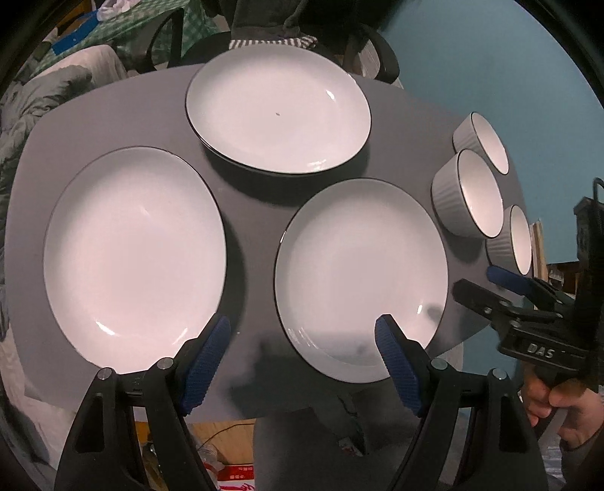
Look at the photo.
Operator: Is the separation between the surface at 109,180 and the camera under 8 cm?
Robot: no
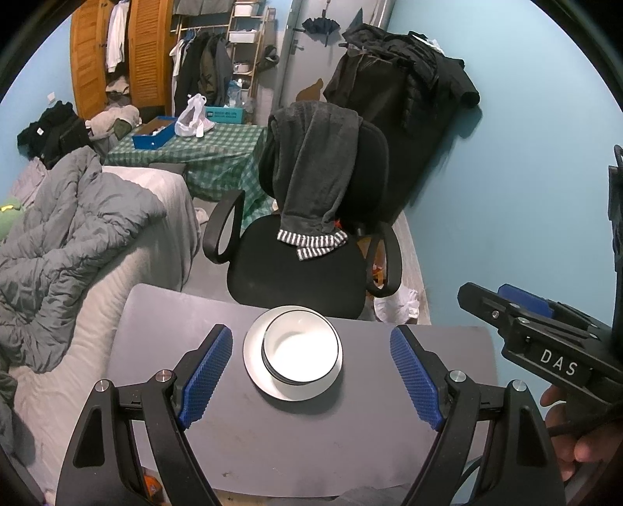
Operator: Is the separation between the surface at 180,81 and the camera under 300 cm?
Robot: yes
